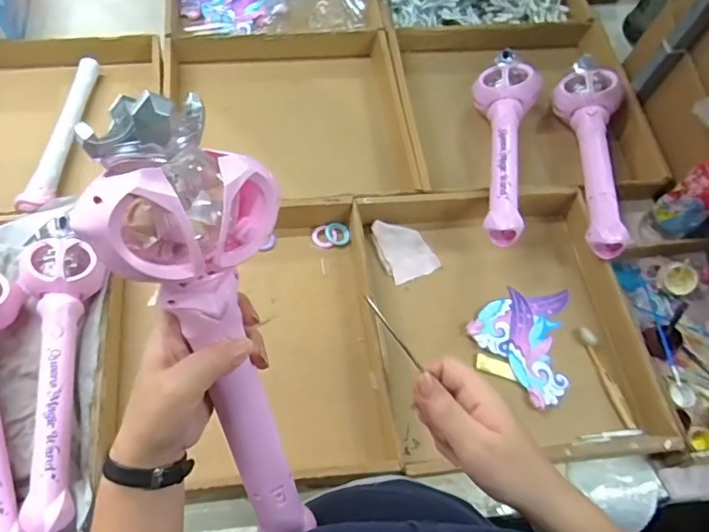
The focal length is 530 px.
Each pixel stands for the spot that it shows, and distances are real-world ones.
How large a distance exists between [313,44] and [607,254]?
0.57m

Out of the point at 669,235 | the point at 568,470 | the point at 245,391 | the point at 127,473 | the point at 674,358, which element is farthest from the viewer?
the point at 669,235

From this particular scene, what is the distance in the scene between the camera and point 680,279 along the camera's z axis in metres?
0.83

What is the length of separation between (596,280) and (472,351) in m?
0.22

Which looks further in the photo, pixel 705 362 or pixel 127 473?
pixel 705 362

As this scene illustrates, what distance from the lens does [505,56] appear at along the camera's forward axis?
91.4 cm

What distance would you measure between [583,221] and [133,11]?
2.798 feet

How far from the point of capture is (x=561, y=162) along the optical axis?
91.7 centimetres

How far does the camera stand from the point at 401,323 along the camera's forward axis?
2.473ft

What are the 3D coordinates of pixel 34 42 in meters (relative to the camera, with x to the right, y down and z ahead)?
(-0.545, -0.381, 0.843)

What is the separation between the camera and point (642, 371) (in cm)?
73.4

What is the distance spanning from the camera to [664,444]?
687 millimetres

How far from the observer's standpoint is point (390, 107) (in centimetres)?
89.7

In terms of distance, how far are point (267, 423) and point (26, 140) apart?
72.2 cm

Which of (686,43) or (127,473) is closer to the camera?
(127,473)

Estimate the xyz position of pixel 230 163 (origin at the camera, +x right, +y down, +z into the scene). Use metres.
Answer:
(-0.071, -0.058, 0.292)

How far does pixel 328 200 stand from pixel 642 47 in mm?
607

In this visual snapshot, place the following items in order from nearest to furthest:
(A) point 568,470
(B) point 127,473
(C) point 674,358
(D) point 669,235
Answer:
(B) point 127,473
(A) point 568,470
(C) point 674,358
(D) point 669,235

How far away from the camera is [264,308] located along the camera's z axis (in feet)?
2.40

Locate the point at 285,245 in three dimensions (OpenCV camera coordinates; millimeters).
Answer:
(-106, -30, 782)

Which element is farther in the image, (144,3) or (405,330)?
(144,3)

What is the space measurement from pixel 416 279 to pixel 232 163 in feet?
1.71

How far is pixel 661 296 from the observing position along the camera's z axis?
0.82 meters
